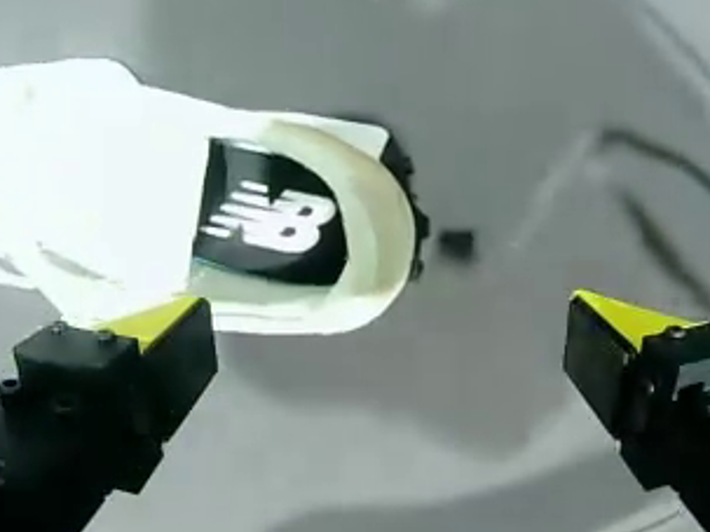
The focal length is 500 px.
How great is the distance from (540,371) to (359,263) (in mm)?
198

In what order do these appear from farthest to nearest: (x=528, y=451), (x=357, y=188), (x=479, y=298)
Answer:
(x=528, y=451) > (x=479, y=298) > (x=357, y=188)

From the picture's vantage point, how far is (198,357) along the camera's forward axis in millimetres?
119

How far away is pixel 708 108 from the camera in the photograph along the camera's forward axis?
26.0 cm

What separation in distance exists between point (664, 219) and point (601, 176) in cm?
6.1

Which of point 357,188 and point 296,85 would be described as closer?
point 357,188

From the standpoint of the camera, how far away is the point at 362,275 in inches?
6.27

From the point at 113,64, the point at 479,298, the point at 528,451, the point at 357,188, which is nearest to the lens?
the point at 357,188

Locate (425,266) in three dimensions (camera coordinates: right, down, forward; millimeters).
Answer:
(39, 0, 278)

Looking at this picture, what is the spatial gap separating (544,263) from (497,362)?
0.222 feet

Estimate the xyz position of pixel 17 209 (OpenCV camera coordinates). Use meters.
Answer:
(-0.136, -0.012, 0.168)

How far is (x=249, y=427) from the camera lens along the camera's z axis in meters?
0.305

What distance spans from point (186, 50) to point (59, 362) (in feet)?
0.703

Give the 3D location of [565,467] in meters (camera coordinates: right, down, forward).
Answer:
(0.149, 0.161, 0.330)

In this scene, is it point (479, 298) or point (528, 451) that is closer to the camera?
point (479, 298)

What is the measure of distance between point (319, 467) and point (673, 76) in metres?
0.342

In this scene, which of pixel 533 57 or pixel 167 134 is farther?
pixel 533 57

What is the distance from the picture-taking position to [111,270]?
177 mm

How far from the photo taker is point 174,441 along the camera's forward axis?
1.012ft

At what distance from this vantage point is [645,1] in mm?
238

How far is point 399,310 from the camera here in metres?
0.285

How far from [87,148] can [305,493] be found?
0.264 metres

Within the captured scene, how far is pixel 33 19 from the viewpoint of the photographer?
22.7 centimetres
